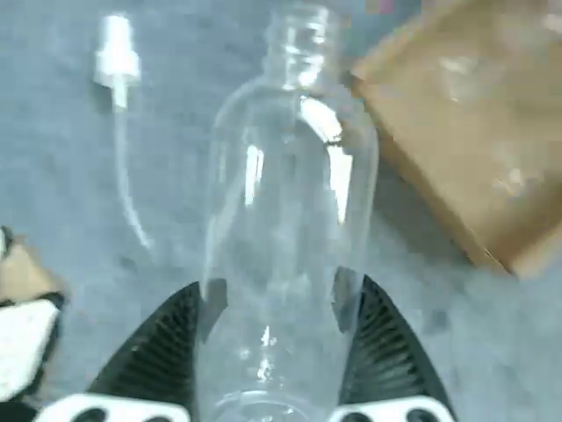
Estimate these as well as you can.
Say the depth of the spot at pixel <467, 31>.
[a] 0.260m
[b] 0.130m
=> a
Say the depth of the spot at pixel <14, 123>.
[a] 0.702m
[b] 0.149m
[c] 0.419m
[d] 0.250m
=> d
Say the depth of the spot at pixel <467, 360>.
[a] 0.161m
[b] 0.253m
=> b
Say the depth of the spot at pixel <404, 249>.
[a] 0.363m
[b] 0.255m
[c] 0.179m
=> b
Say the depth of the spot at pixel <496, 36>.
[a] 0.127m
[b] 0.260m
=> b
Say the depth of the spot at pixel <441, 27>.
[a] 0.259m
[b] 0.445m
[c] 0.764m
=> a
